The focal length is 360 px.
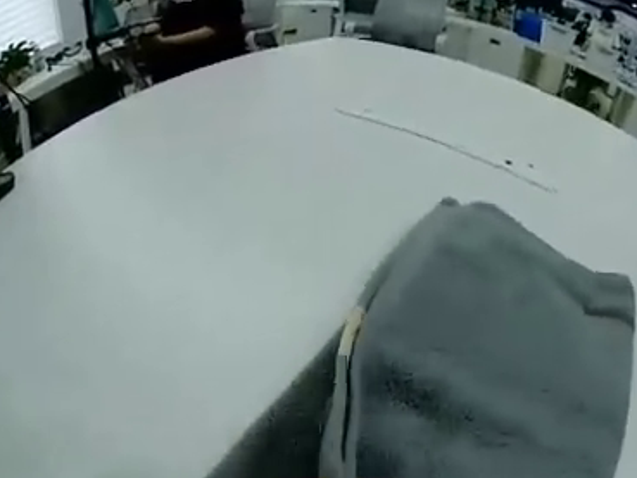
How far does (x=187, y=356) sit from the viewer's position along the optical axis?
197mm

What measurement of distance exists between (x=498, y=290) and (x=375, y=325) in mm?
87

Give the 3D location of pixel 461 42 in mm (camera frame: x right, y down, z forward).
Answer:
(909, -1380, 2075)

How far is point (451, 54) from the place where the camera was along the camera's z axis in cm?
214.6

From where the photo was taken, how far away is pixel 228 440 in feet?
0.52

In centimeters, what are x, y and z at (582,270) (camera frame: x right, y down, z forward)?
(20.5, 1.3, 23.1)

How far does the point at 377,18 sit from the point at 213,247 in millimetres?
2382

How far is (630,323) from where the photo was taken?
0.19 m

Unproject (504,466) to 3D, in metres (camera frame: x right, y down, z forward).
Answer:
(0.089, 0.103, 0.130)

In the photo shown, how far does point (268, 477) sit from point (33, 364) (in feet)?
0.62

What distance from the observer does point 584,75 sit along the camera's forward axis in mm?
3450

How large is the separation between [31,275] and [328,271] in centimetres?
26.9

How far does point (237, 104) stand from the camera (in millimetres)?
523

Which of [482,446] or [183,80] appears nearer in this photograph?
[482,446]

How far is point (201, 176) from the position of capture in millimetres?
354

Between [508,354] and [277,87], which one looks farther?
[277,87]

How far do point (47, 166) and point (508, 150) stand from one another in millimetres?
648

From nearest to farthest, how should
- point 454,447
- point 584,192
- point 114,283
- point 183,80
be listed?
point 454,447 < point 114,283 < point 584,192 < point 183,80

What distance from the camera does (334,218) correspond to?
294 millimetres

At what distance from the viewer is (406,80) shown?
0.64 m

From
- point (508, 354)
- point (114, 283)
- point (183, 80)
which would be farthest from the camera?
point (183, 80)

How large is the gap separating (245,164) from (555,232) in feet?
1.01

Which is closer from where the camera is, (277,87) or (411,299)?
(411,299)
